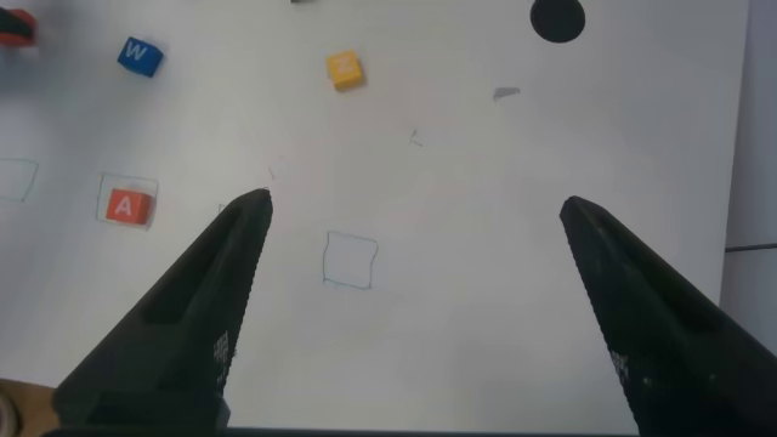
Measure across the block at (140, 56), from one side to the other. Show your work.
Physical size ≈ 3.2 cm
Edge pixels: (133, 70), (148, 42)
Size in the image = √((148 − 133)² + (70 − 42)²) = 32 px
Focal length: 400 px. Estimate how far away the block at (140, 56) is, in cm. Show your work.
Distance = focal length × physical size / size in the image = 400 × 3.2 / 32 = 40.0 cm
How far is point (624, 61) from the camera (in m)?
0.412
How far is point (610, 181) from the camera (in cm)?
39.6
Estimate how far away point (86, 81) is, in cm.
40.3
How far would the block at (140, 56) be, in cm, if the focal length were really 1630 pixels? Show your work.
Distance = focal length × physical size / size in the image = 1630 × 3.2 / 32 = 163.0 cm
